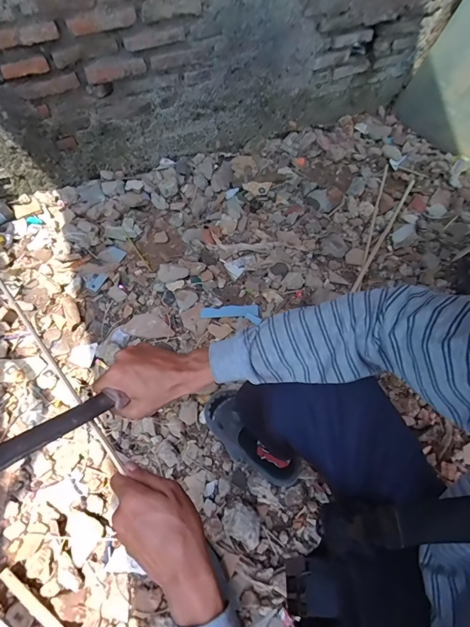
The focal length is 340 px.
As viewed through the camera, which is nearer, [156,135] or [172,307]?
[172,307]

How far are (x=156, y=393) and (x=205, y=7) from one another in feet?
4.92

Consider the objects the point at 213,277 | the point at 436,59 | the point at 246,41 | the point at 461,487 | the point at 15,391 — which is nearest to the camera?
the point at 461,487

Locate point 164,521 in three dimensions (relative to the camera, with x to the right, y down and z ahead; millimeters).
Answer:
(-70, 207, 341)

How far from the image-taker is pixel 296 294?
1.26 m

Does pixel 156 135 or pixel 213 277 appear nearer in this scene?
pixel 213 277

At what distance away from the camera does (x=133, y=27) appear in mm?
1222

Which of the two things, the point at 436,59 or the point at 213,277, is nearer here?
the point at 213,277

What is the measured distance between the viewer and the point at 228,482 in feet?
2.99

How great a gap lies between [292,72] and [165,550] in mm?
1936

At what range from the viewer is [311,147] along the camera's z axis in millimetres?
1797

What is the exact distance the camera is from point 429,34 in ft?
6.21

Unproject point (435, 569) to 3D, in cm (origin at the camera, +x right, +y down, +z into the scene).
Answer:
(24.8, 31.7, 42.6)

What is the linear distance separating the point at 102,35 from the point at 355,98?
1.35 metres

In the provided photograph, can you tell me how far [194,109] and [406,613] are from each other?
5.654ft

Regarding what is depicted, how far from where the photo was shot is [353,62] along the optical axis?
179.8cm

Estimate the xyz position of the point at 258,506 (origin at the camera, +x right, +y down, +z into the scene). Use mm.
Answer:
(62, 501, 894)

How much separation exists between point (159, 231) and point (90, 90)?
572mm

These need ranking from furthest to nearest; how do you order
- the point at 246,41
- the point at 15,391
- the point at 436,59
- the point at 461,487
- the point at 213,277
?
1. the point at 436,59
2. the point at 246,41
3. the point at 213,277
4. the point at 15,391
5. the point at 461,487

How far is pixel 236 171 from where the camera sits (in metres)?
1.60

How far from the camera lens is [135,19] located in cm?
120.0

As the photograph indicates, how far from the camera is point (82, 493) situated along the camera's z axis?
0.89 metres

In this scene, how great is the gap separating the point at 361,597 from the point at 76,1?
163.4 centimetres
